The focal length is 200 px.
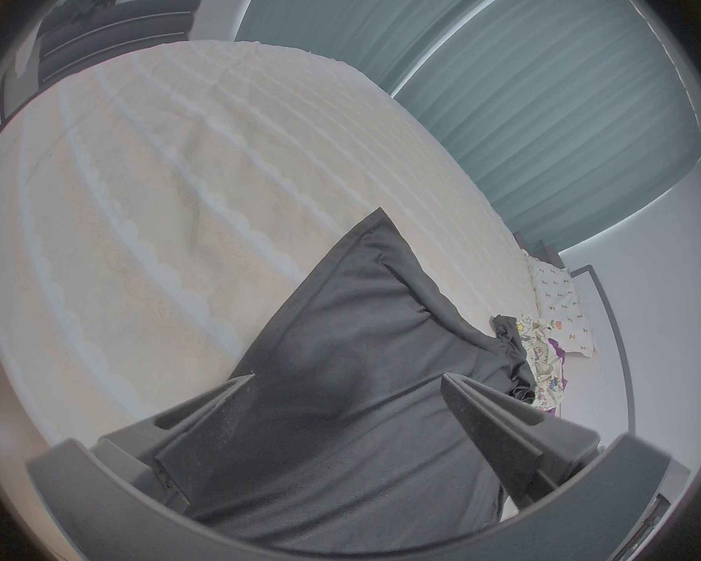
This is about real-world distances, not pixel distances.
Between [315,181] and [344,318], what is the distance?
167mm

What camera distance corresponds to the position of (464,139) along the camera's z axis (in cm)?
106.9

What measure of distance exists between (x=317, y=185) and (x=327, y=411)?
23.4 centimetres

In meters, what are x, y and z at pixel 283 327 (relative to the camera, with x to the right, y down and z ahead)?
(-0.050, 0.035, 0.144)

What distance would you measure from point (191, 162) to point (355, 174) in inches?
8.55

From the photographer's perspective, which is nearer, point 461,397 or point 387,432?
point 461,397

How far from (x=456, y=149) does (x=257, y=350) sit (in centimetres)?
160.8

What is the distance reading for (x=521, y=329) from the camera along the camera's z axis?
0.44 m

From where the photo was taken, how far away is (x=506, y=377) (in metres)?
0.31

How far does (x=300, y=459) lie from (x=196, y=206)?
0.21 metres

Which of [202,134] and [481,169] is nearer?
[202,134]

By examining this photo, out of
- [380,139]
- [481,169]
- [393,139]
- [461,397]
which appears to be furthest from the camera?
[481,169]

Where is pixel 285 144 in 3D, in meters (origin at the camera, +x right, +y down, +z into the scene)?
(-0.085, -0.179, 0.226)

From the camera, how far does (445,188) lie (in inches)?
20.95

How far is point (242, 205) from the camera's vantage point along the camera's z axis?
0.535 ft

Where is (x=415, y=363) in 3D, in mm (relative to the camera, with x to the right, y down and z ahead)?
(71, 91, 205)

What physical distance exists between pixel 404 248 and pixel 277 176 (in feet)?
0.57

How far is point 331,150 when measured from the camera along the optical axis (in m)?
0.28

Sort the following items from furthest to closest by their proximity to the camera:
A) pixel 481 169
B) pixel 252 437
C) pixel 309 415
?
pixel 481 169, pixel 309 415, pixel 252 437

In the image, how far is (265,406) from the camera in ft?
0.38

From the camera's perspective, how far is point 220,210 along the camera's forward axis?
15.0 centimetres

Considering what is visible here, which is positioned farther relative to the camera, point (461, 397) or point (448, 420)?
point (448, 420)

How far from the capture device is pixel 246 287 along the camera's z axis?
0.14m
